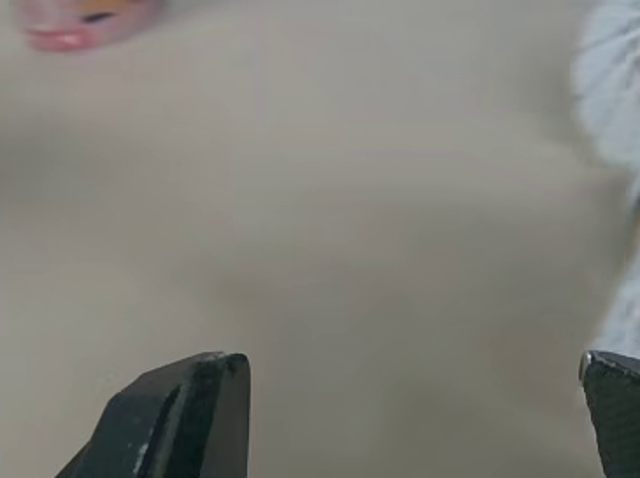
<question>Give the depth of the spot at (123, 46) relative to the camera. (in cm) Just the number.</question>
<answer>31.6</answer>
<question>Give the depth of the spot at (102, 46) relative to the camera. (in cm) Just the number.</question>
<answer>31.7</answer>
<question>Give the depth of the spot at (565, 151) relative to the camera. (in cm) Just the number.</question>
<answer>20.3</answer>
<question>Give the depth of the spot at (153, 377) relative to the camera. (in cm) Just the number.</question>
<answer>8.1</answer>
